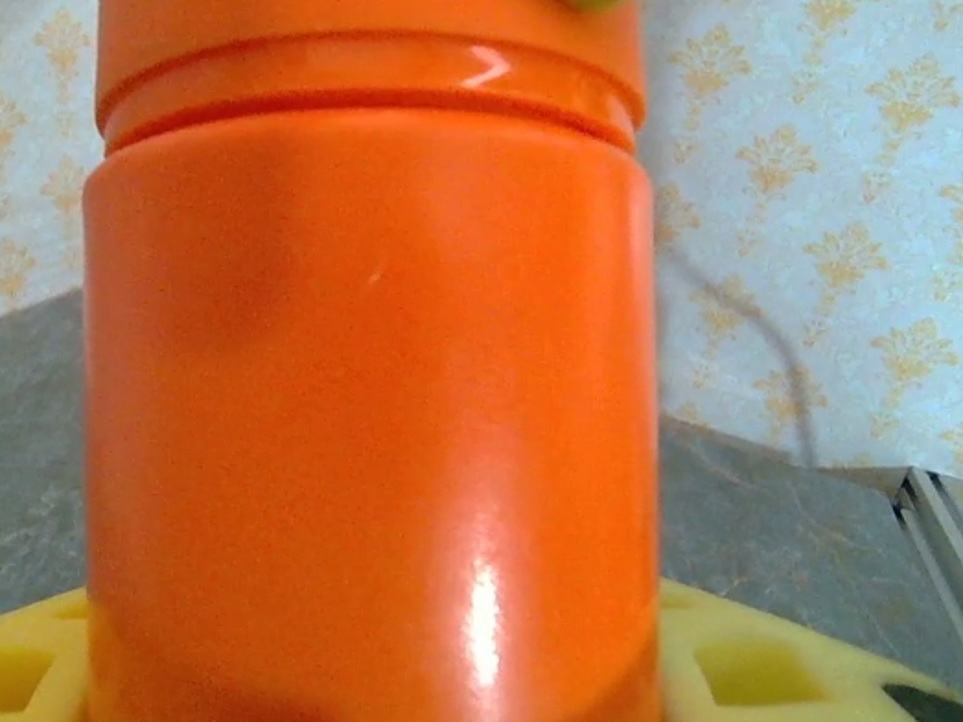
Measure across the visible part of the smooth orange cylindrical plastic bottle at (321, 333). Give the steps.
True size ≈ 4.6 cm
Edge pixels: (87, 335), (652, 331)
Apparent size = √((652 − 87)² + (335 − 331)²) = 565 px
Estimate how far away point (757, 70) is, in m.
0.553
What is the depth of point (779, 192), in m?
0.573
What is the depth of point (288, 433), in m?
0.049
